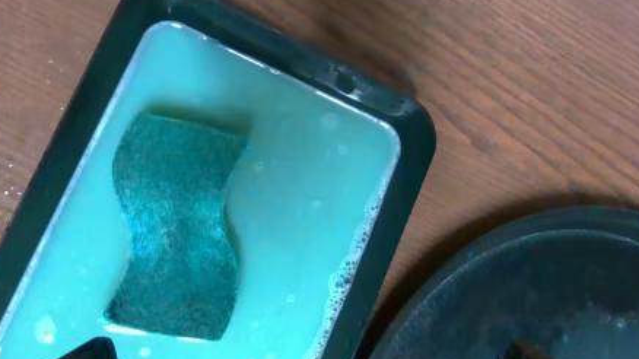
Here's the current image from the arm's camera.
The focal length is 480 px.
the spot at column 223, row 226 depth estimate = 27.3 cm
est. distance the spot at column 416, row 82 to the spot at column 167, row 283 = 20.1 cm
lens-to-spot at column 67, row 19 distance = 27.2 cm
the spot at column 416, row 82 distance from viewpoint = 31.9 cm
